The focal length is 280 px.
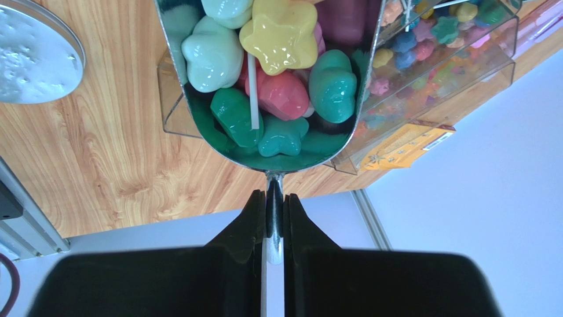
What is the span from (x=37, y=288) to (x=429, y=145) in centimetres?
80.0

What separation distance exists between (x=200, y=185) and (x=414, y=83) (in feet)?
1.134

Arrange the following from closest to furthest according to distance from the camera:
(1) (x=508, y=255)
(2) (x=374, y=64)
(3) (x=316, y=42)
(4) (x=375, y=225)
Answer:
(3) (x=316, y=42) → (2) (x=374, y=64) → (1) (x=508, y=255) → (4) (x=375, y=225)

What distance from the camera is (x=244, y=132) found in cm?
11.6

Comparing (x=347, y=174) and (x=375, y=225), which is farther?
(x=375, y=225)

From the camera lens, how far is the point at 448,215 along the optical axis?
630 millimetres

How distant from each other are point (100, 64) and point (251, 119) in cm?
17.6

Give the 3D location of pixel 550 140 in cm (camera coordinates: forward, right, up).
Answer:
(47.1, 45.7, 2.9)

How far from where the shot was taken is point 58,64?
197mm

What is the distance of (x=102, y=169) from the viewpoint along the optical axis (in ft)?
1.128

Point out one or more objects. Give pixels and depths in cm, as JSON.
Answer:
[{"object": "shiny metal scoop", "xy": [290, 161], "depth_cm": 11.9}]

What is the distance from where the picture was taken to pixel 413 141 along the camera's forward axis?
547mm

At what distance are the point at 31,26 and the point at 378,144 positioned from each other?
47.7 cm

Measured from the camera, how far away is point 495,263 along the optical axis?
1.787ft

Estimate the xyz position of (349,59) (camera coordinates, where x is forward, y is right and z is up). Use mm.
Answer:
(103, 26, 36)

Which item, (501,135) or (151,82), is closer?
(151,82)

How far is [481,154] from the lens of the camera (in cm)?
56.2

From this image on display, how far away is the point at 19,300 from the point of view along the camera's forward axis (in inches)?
18.80
